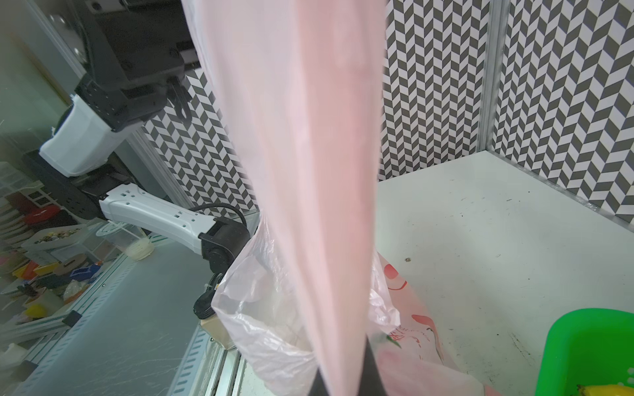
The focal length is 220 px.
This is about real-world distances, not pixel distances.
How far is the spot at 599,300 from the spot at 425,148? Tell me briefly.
It's about 533 millimeters.

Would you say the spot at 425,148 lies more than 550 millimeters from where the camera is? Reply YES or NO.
YES

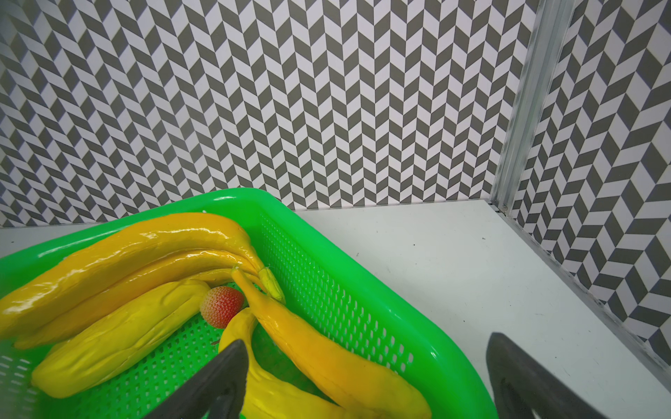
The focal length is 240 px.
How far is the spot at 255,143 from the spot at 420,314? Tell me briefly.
It's about 403 millimeters.

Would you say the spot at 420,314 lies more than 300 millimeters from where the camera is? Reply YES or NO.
NO

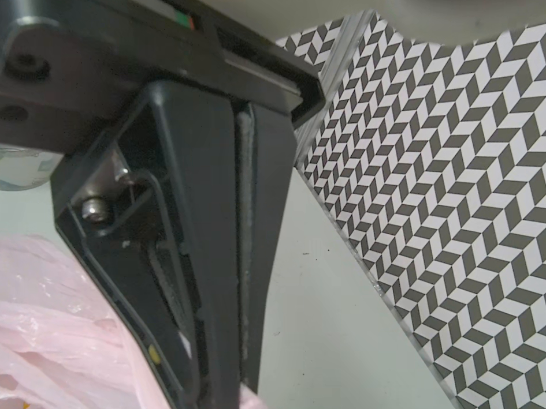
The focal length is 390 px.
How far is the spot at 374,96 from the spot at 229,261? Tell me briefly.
It's about 683 millimeters.

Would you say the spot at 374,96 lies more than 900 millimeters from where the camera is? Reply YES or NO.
NO

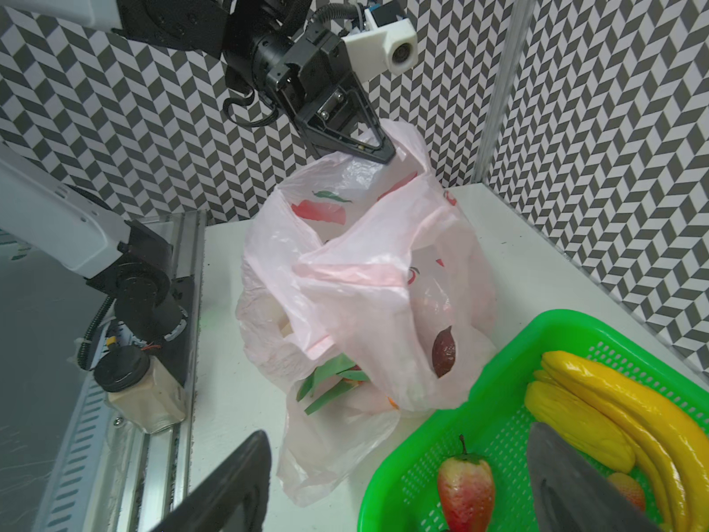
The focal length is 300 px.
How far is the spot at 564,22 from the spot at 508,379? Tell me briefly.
It's about 660 millimeters.

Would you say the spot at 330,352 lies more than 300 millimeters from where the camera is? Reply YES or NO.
NO

